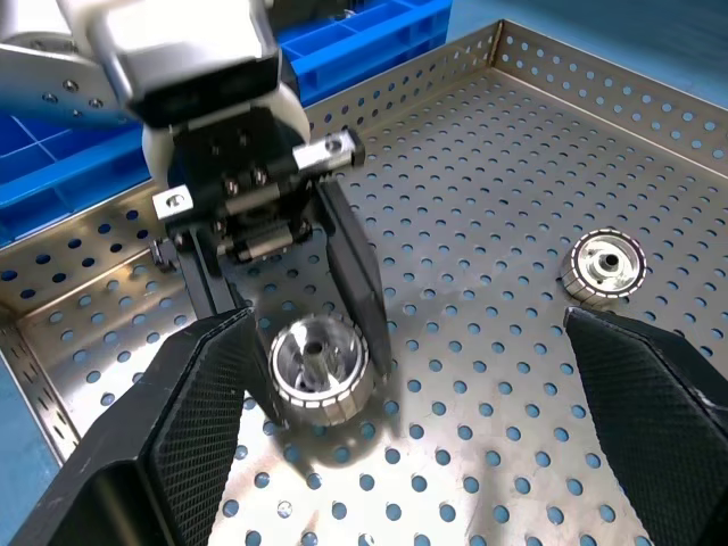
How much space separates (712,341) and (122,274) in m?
0.31

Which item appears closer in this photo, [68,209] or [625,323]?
[625,323]

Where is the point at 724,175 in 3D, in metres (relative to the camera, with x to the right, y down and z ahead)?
(0.256, -0.072, 0.309)

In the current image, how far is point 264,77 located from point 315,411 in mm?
111

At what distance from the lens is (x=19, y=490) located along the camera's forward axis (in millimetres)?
169

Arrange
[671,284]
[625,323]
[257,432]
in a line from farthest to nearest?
[671,284] > [257,432] > [625,323]

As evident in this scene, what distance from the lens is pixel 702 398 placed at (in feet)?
0.20

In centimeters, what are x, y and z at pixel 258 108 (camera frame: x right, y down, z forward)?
(-3.6, -6.1, 15.9)

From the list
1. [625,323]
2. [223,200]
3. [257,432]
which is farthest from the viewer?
[257,432]

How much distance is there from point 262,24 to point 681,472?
11.9cm

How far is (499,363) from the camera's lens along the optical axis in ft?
0.70

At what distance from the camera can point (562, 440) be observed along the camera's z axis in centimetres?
19.2

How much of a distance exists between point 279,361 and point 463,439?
0.287 ft

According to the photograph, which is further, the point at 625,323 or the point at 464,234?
the point at 464,234

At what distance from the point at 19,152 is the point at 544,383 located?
33.3 centimetres

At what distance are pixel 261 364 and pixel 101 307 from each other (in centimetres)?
11.8

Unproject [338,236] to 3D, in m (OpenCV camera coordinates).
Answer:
(-0.008, -0.016, 0.170)

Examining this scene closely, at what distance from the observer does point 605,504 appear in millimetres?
177

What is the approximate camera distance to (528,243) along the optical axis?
0.26 metres

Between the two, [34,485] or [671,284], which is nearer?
[34,485]

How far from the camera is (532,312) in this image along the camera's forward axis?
0.775ft

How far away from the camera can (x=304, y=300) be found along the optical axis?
230 millimetres

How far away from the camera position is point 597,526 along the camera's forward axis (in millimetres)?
172
